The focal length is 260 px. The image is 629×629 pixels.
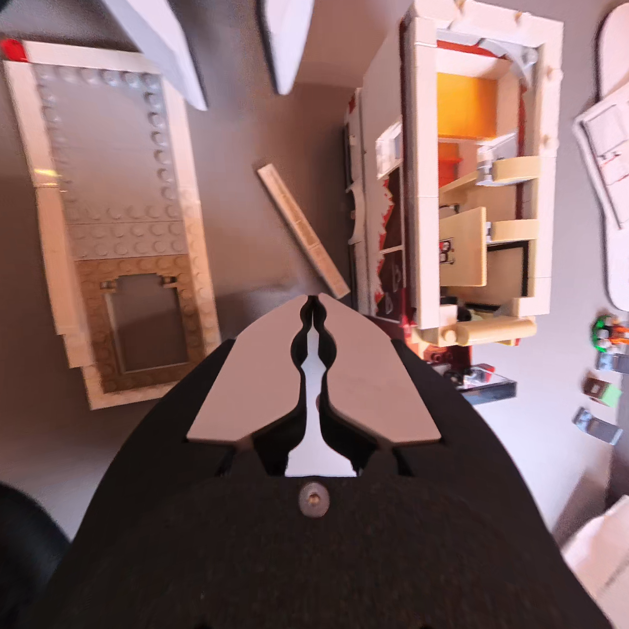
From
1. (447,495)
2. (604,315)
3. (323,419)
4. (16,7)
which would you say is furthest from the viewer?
(604,315)

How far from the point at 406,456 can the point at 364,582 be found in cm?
2.6

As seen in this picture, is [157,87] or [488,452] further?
[157,87]

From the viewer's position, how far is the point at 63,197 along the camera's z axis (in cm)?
12.1

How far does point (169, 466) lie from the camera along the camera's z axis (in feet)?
0.191

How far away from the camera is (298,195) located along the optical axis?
5.86 inches

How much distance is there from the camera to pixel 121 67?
11.9 centimetres

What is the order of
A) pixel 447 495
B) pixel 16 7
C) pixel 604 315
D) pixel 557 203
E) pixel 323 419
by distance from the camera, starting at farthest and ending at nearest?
pixel 604 315 → pixel 557 203 → pixel 16 7 → pixel 323 419 → pixel 447 495

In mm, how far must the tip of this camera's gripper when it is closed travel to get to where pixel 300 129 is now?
93

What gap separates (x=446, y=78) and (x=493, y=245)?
0.075 metres

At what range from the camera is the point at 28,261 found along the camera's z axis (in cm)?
12.1

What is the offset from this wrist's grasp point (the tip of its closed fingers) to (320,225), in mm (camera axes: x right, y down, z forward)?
(4, -44, 10)

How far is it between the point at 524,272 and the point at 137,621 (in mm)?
154

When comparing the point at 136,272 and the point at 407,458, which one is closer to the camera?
the point at 407,458

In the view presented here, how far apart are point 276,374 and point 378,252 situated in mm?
77

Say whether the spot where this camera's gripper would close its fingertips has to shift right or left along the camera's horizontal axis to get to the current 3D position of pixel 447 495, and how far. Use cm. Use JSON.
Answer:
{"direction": "right", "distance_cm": 2.6}

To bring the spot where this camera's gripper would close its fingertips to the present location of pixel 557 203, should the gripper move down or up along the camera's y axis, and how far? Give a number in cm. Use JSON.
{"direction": "up", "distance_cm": 7.4}

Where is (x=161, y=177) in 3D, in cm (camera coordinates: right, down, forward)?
(-7.5, -6.8, 13.0)

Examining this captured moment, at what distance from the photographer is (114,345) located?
13.2cm

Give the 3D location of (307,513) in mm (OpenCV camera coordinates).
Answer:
(-1, 37, 49)

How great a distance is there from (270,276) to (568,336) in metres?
0.243

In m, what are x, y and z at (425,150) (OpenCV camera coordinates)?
(0.039, -0.058, 0.092)

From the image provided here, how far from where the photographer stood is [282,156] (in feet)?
0.473

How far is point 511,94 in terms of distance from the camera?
11.2 centimetres

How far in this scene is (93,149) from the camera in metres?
0.122

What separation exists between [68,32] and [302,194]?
4.72 inches

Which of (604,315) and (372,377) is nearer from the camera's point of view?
(372,377)
